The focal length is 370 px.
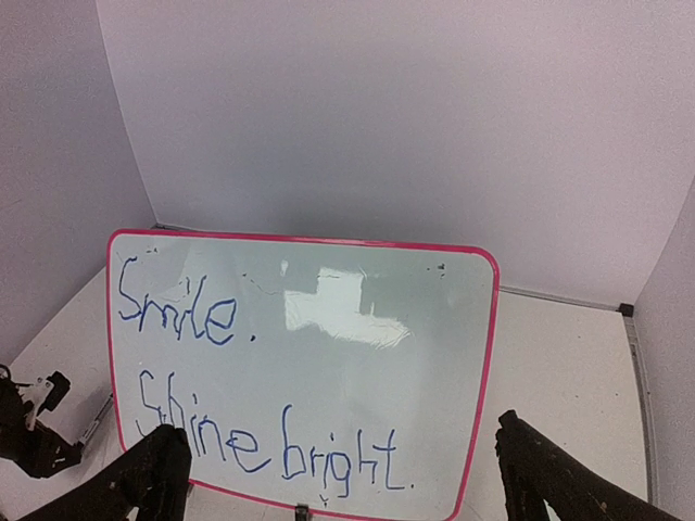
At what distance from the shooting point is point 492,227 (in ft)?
1.98

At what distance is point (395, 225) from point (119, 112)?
69.8cm

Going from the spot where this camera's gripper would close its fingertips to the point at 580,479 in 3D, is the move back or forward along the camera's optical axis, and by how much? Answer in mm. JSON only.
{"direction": "back", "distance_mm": 36}

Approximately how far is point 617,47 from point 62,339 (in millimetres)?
1068

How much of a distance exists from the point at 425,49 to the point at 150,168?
2.278 ft

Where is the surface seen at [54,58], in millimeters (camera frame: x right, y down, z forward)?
(-594, -424, 542)

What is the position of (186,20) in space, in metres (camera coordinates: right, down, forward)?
(-0.280, -0.441, 0.547)

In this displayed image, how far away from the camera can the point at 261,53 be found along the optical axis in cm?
55.3

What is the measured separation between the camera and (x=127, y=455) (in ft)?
0.23

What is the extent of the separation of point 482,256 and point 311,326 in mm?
169

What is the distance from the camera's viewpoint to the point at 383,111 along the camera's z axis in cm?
55.1

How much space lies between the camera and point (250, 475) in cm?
36.2

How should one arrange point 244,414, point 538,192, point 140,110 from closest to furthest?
1. point 244,414
2. point 538,192
3. point 140,110

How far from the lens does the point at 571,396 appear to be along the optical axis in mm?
451

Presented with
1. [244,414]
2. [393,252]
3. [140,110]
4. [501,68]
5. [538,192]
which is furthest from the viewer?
[140,110]

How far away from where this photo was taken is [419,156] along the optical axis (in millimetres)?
577

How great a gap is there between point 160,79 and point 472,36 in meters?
0.60

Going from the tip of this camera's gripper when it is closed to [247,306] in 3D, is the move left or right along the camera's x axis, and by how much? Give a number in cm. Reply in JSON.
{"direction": "left", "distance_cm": 9.1}

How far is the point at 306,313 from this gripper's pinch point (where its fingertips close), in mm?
253

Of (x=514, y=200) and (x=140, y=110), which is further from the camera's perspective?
(x=140, y=110)

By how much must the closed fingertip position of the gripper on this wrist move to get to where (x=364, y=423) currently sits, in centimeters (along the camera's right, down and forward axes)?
(2.2, 10.9, 25.0)

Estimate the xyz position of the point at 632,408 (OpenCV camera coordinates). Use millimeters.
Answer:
(441, 222, 412)

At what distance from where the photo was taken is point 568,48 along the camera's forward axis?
0.38 metres

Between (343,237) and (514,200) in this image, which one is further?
(343,237)

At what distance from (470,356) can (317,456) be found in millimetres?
185

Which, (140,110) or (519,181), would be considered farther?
(140,110)

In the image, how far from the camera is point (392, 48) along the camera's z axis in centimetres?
48.0
